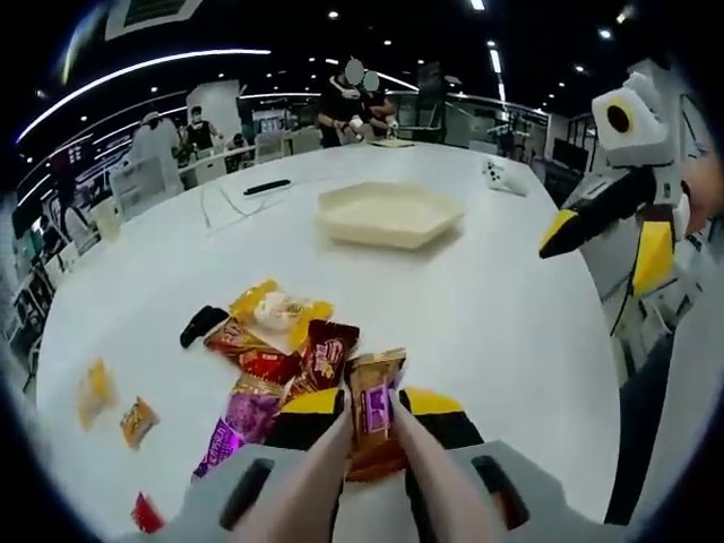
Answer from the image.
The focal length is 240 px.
more remote of the white table near <509, 327> and the hexagonal tray near <390, 213>: the hexagonal tray
more remote of the point at <236, 149> and the point at <334, 424>: the point at <236, 149>
more remote of the point at <552, 396> and the point at <214, 358>: the point at <214, 358>
more remote of the point at <266, 347> and the point at <393, 458>: the point at <266, 347>
estimated depth of the point at <316, 364>: 14 centimeters
